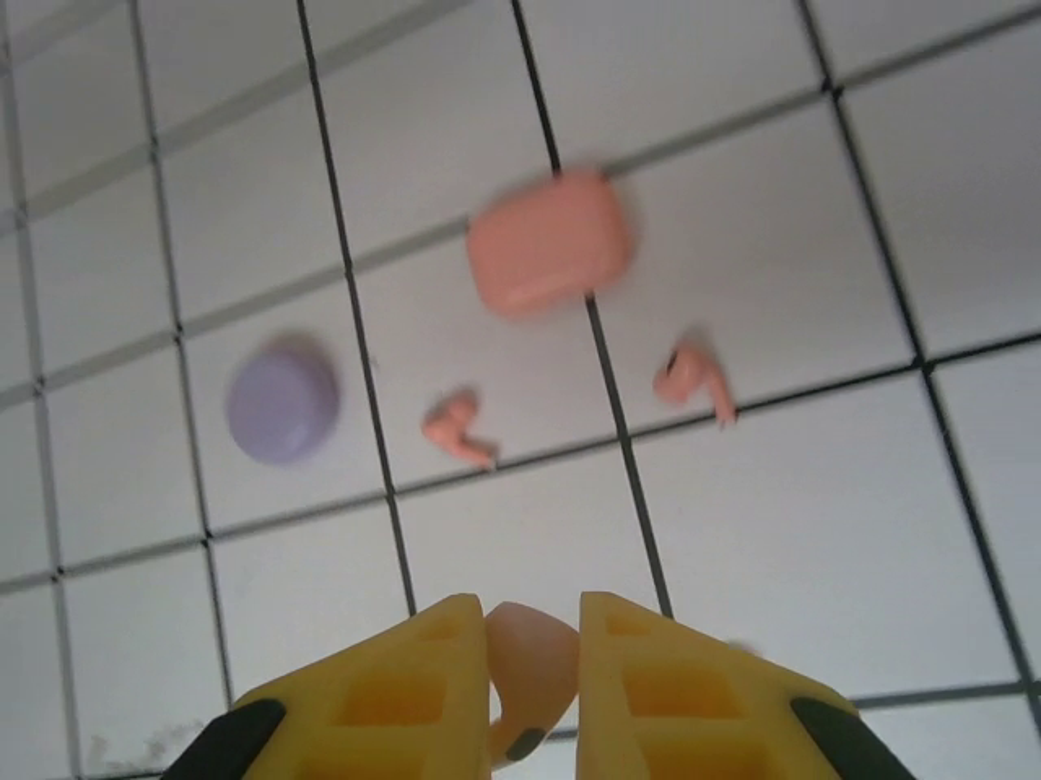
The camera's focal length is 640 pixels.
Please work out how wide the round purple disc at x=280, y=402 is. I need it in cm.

4.8 cm

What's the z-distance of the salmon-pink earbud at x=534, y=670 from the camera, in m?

0.091 m

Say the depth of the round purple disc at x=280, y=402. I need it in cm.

26.4 cm

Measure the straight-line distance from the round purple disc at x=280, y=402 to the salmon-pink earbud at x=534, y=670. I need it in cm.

20.3 cm

